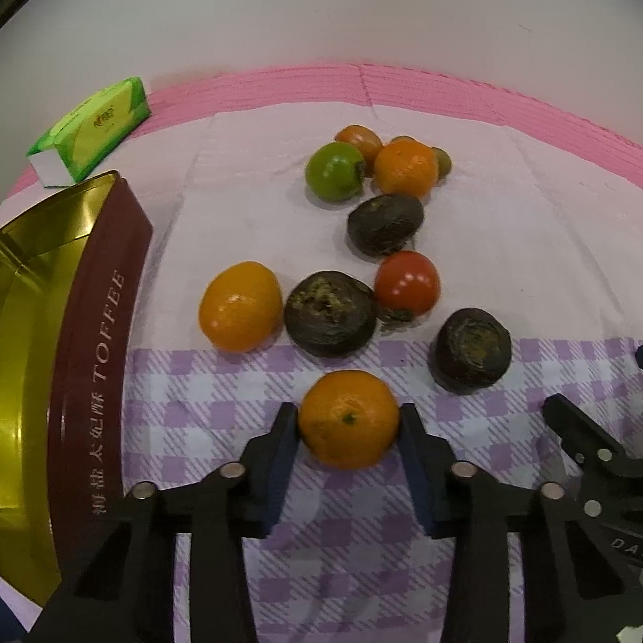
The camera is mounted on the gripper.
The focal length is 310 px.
Sweeping across the image from its right edge, which of the maroon wall marked TOFFEE or the green fruit at x=335, y=171 would the gripper draw level with first?
1. the maroon wall marked TOFFEE 2. the green fruit
Answer: 2
On a slide of this picture viewed from its reverse side, which way from the maroon wall marked TOFFEE is the red tomato at x=406, y=282, right or left?
1. right 2. left
Answer: 2
